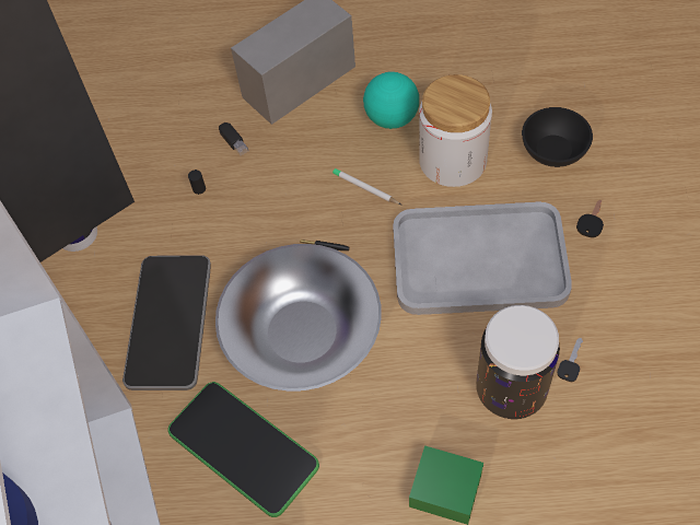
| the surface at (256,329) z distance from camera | 102.7 centimetres |
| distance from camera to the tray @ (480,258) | 106.0 centimetres |
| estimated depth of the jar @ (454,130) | 102.7 centimetres |
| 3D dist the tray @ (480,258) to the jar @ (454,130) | 14.3 centimetres |
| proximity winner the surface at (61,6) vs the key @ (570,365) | the key @ (570,365) |
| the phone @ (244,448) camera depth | 95.7 centimetres |
